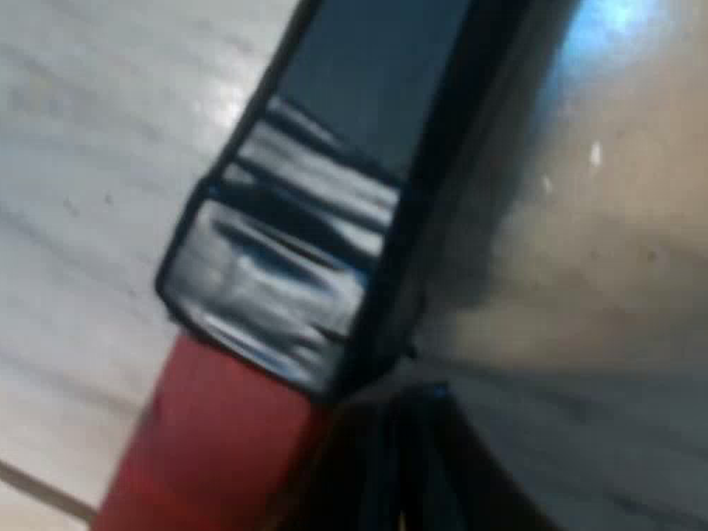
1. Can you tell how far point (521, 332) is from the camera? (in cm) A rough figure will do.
11 cm
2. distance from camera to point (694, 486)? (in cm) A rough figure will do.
10 cm
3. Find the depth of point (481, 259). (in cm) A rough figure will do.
11 cm
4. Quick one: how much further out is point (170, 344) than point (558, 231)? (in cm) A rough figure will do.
3 cm
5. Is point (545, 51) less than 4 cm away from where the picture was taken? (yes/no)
No
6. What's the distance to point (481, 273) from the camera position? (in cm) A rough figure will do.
11 cm
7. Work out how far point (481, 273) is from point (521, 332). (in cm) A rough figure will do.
1 cm
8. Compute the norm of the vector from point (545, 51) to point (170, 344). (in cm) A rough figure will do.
7 cm
